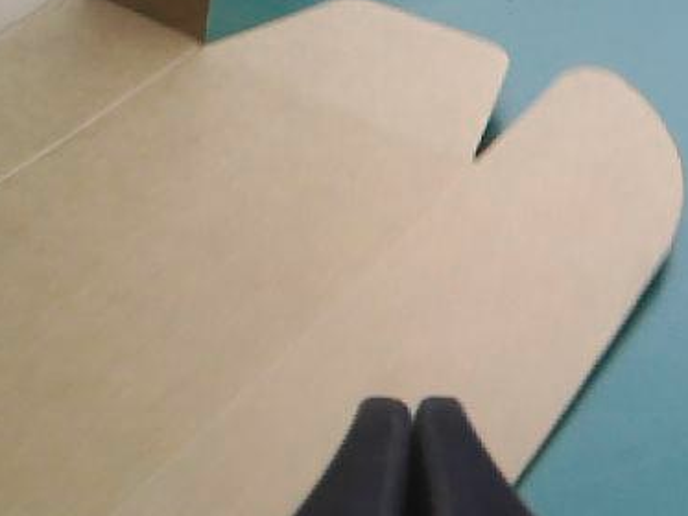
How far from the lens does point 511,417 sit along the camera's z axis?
336 mm

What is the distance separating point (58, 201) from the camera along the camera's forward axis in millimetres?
420

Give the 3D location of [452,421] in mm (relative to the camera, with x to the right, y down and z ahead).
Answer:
(13, 20, 110)

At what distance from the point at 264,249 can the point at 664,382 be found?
6.80 inches

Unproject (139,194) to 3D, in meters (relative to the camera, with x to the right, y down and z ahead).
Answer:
(-0.093, -0.029, 0.423)

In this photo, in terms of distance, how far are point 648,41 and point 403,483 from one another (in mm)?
515

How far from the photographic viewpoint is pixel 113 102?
477 mm

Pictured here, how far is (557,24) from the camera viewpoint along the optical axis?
56.9 cm

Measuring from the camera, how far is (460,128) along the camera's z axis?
466 millimetres

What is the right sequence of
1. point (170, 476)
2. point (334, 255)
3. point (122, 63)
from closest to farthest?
point (170, 476), point (334, 255), point (122, 63)

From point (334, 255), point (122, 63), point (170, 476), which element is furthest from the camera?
point (122, 63)

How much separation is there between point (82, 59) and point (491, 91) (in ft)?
0.733

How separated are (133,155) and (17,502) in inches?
7.27

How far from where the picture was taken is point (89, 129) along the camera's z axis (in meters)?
0.460

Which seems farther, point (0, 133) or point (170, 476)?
point (0, 133)

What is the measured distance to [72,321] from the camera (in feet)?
1.206

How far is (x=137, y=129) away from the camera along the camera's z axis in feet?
1.509

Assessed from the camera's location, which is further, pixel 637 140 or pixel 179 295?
pixel 637 140

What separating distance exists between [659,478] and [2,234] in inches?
11.25

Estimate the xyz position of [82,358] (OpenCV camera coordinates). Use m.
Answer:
(-0.098, 0.038, 0.354)

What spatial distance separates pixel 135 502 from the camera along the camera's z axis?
1.009 feet

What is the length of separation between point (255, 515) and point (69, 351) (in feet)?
0.346

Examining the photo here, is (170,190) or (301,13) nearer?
(170,190)
